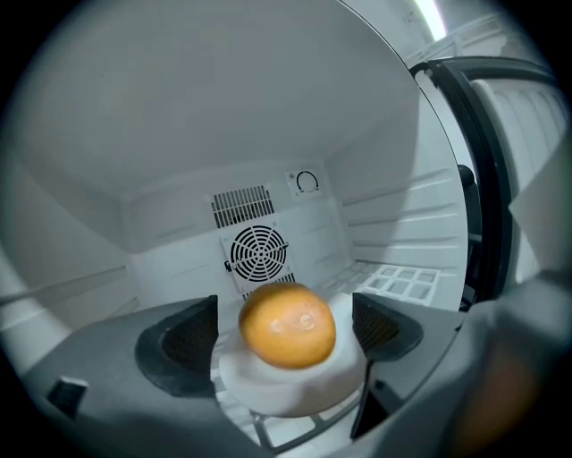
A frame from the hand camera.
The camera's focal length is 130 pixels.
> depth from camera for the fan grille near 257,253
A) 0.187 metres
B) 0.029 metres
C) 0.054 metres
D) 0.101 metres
A
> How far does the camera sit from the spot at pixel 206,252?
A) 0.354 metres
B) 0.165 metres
B
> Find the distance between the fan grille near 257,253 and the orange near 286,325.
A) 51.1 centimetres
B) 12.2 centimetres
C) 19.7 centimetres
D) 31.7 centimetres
B
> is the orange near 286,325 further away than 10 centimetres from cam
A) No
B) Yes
A
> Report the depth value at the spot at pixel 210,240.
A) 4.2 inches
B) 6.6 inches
B
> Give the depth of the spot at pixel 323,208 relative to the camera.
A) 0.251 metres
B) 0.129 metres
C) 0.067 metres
A
